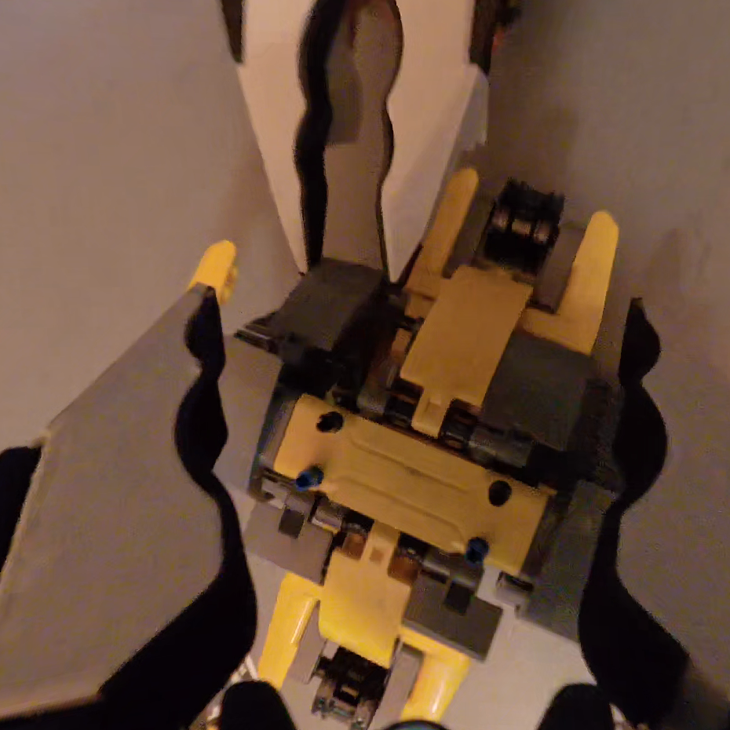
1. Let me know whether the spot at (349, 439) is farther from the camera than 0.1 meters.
Yes.
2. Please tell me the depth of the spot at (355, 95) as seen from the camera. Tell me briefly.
Looks like 0.228 meters.
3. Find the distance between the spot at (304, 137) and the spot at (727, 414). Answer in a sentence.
It's about 0.144 meters.
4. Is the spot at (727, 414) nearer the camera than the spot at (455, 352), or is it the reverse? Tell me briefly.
The spot at (727, 414), I think.
